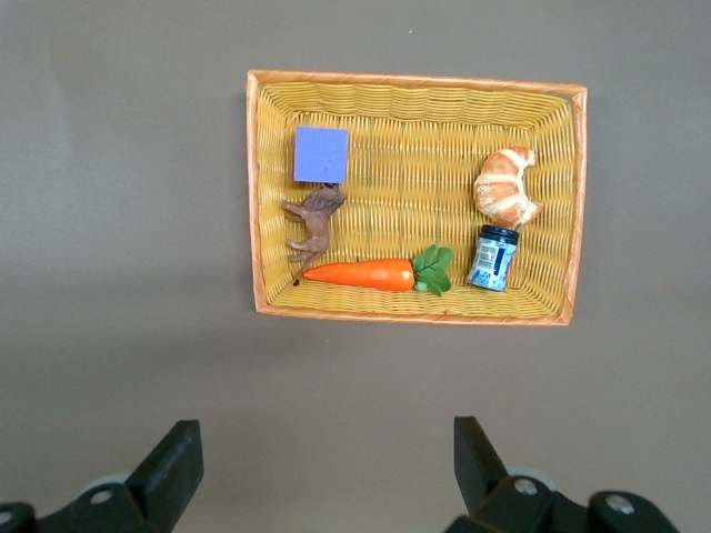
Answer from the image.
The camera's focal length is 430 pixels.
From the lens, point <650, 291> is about 58.4 centimeters away.
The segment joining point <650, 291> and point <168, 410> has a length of 68.6 centimeters.
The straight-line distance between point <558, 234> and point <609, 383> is 23.8 centimeters.
